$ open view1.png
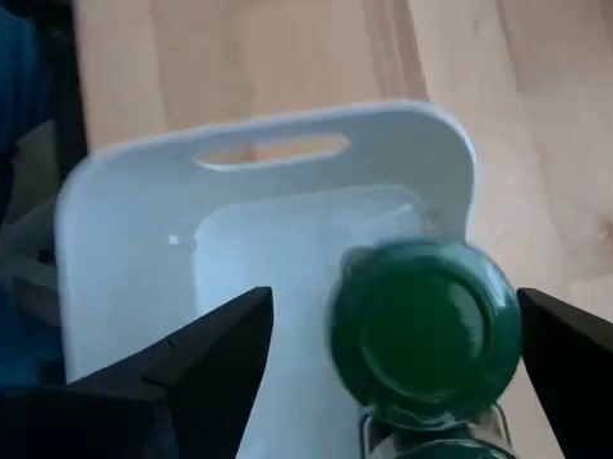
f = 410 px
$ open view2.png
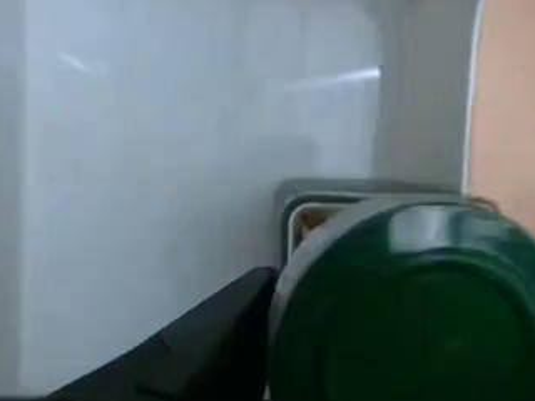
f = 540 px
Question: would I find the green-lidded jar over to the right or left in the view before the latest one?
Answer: Right

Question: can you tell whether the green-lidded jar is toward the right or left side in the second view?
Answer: Right

